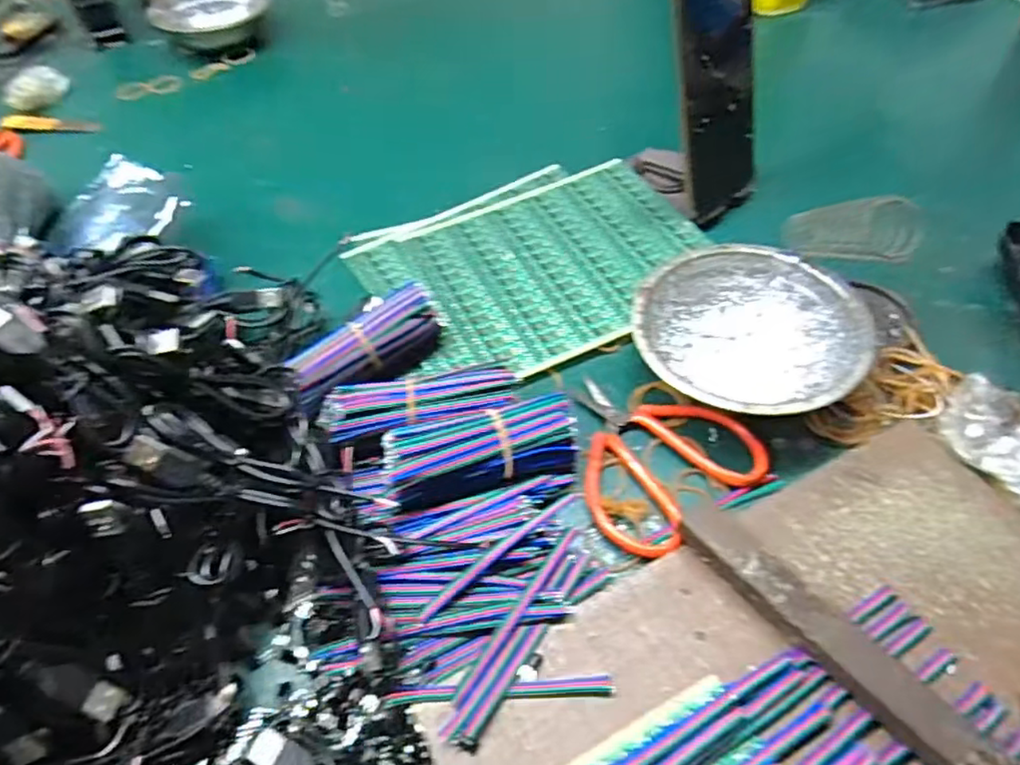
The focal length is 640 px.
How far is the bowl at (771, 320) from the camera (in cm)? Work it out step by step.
Opposite edges: (631, 332), (879, 332)
Actual span parallel to the image plane ≈ 14.7 cm
Apparent span = 879 − 631 = 248 px
Depth = focal length × actual span / apparent span = 640 × 14.7 / 248 = 37.9 cm
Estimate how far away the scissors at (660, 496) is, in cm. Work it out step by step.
Opposite edges: (584, 468), (772, 468)
Actual span parallel to the image plane ≈ 10.1 cm
Apparent span = 772 − 584 = 188 px
Depth = focal length × actual span / apparent span = 640 × 10.1 / 188 = 34.4 cm
